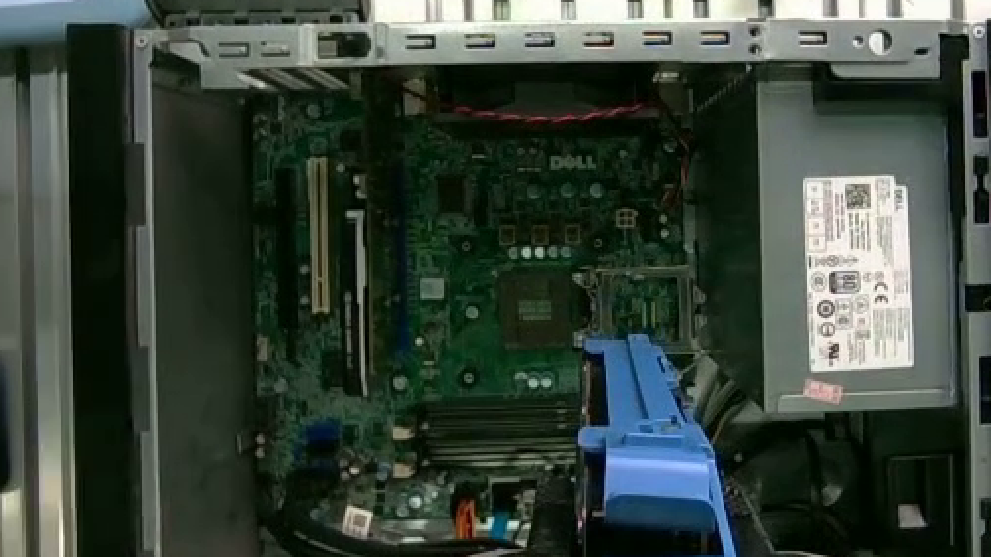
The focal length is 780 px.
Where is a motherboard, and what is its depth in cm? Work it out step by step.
Pixel: (447, 251)
Edge pixels: (258, 314), (692, 309)
Apparent size = √((692 − 258)² + (314 − 309)²) = 434 px
Actual size ≈ 24.3 cm
Depth = focal length × actual size ÷ apparent size = 780 × 24.3 ÷ 434 = 43.7 cm
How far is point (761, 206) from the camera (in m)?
0.310
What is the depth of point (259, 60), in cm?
28.5
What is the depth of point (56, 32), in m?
0.415
